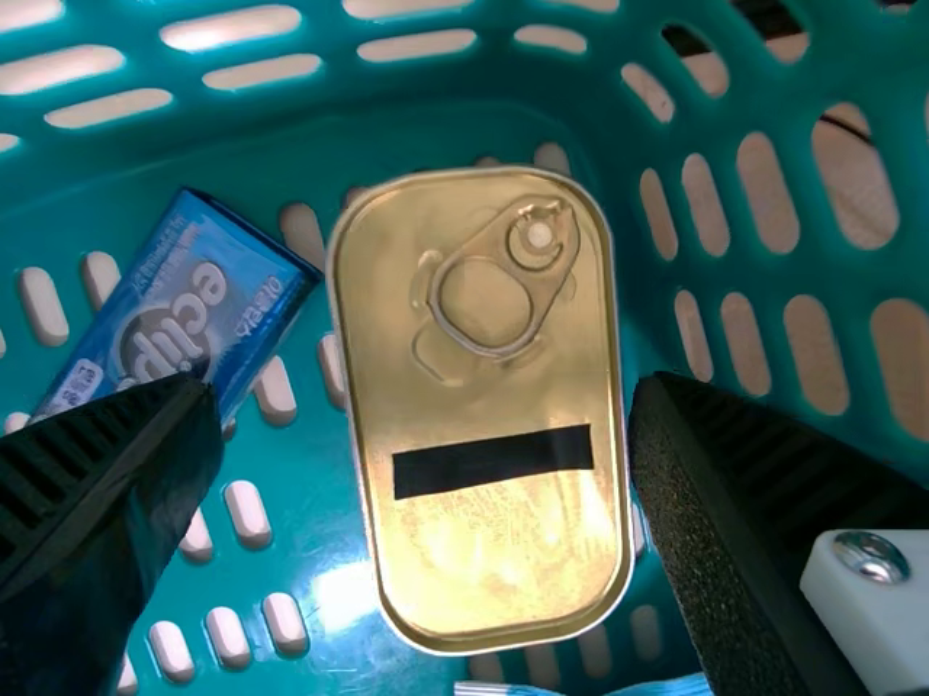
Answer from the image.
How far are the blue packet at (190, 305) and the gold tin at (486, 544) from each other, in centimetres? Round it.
9 centimetres

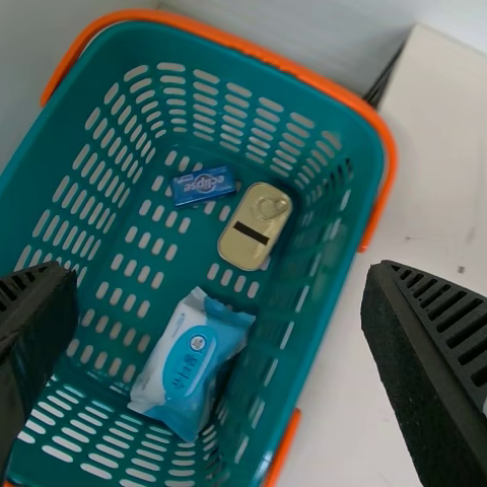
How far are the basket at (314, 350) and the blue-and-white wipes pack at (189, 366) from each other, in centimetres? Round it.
18 centimetres

